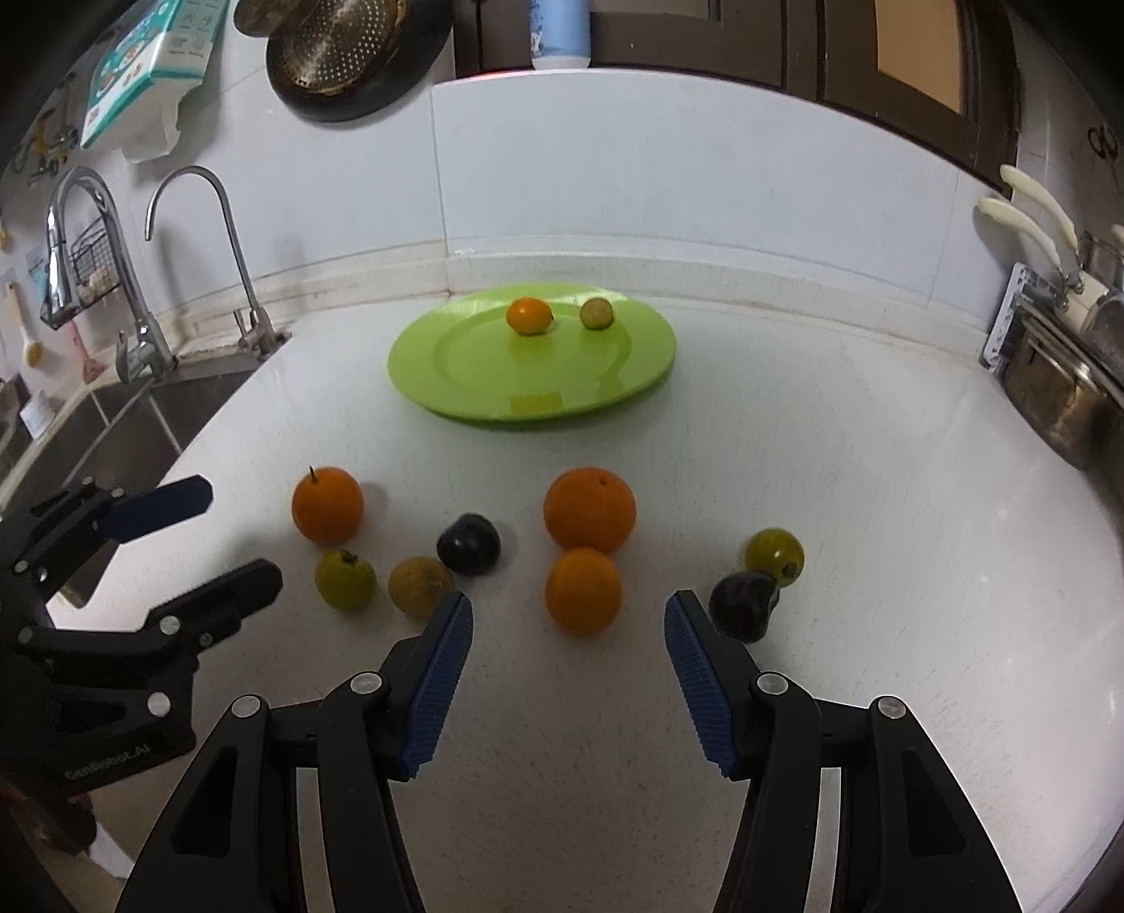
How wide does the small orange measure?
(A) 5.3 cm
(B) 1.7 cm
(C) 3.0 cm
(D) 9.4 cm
(C)
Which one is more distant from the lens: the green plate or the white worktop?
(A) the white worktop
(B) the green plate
(B)
